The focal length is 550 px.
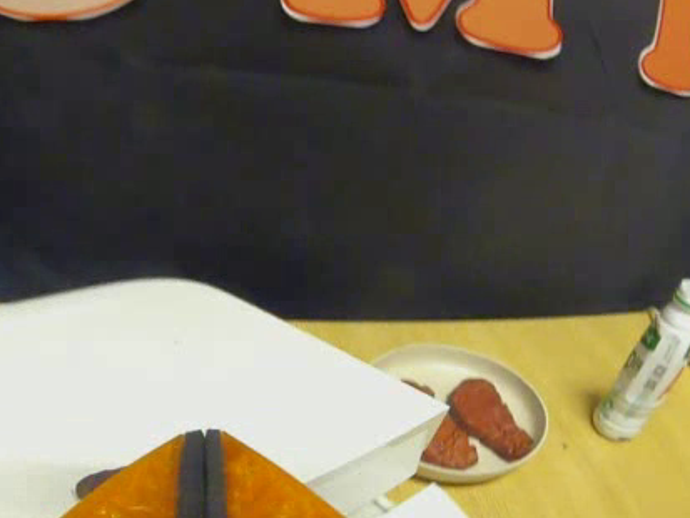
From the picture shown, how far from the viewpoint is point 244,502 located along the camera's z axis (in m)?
0.11

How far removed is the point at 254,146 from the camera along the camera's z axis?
2.022 feet

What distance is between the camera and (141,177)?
61.9cm

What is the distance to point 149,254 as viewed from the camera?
0.68m

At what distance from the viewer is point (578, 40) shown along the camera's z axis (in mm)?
600

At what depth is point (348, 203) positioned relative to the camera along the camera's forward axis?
672mm

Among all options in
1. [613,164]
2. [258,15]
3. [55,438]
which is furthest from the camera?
[613,164]

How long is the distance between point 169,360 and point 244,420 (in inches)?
2.44

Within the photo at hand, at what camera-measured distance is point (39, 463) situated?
17.1cm

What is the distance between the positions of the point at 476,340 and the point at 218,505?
59.0 cm

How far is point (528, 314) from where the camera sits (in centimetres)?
81.2

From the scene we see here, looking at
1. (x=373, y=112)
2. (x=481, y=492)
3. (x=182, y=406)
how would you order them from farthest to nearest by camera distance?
1. (x=373, y=112)
2. (x=481, y=492)
3. (x=182, y=406)

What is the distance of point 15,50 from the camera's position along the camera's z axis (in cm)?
50.6

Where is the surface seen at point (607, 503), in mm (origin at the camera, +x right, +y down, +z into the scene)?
(269, 260, 416)

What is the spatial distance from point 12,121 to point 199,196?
0.885ft

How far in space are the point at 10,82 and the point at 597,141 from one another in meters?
0.78

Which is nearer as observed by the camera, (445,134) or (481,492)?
(481,492)

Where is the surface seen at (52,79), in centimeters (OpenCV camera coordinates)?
(-34.0, -24.7, 53.4)

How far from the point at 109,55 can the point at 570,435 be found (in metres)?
0.70

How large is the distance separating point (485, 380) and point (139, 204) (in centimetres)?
48.3

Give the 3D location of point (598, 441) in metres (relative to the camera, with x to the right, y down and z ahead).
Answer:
(0.285, 0.219, 0.498)

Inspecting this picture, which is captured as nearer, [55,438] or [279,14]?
[55,438]

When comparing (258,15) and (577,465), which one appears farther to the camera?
(258,15)
